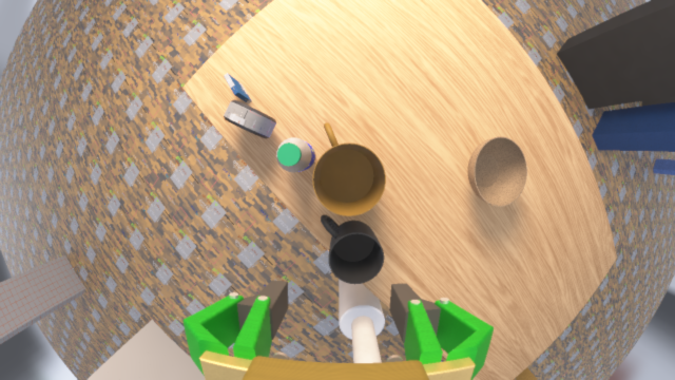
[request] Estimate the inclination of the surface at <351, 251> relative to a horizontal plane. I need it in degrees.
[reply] 0
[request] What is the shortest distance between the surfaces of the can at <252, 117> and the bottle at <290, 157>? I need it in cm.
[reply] 3.2
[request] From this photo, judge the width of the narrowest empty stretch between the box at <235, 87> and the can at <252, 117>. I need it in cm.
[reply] 0.6
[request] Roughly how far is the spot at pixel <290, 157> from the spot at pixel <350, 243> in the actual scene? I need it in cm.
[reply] 20.6
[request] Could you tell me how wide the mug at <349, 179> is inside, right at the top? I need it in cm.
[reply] 9.7
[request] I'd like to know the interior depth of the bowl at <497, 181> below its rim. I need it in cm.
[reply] 5.6
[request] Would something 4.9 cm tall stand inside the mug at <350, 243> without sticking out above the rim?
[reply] Yes
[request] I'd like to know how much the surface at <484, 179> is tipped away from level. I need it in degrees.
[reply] 0
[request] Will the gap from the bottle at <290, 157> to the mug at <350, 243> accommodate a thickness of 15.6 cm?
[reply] No
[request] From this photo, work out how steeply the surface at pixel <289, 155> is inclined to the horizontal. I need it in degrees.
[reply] 0
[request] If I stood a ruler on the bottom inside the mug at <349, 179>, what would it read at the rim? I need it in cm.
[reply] 9.5
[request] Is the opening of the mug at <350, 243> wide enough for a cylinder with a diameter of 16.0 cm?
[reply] No
